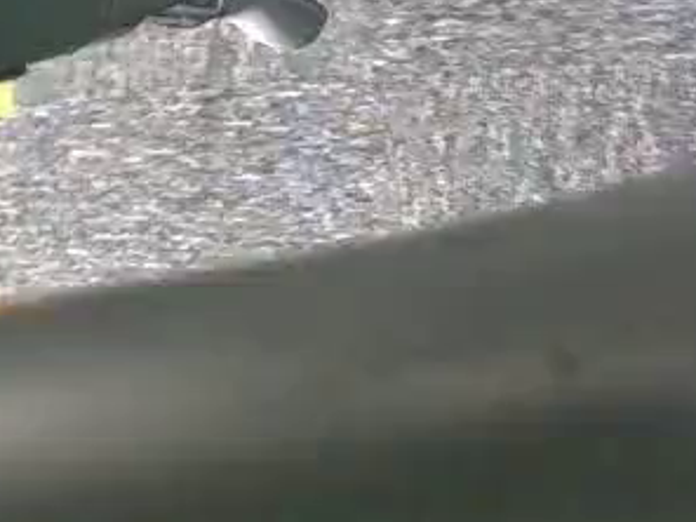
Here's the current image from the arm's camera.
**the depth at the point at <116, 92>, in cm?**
75.5cm

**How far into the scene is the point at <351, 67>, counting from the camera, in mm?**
651mm

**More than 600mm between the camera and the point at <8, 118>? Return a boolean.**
True

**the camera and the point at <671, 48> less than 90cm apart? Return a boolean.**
True

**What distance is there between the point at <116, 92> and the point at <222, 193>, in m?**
0.118m

